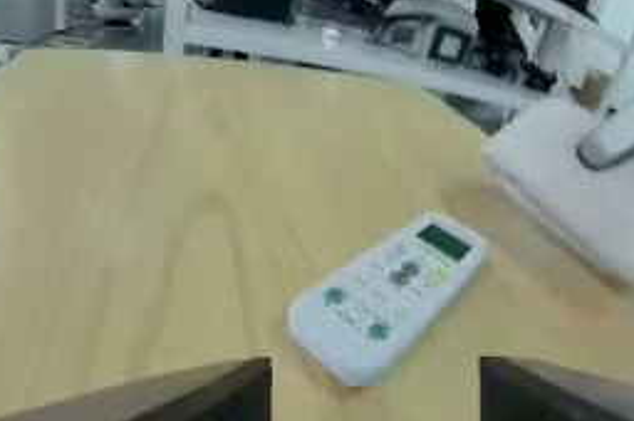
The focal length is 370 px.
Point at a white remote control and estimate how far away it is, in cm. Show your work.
Location: (385, 295)
Endpoints: (354, 258), (430, 326)
Apparent size = sqrt((430 - 354)**2 + (326 - 258)**2) = 102 px
True size ~ 4.9 cm
Depth = focal length * true size / apparent size = 370 * 4.9 / 102 = 17.8 cm
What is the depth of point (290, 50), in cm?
104.1
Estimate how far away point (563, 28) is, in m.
1.948
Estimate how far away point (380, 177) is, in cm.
31.3
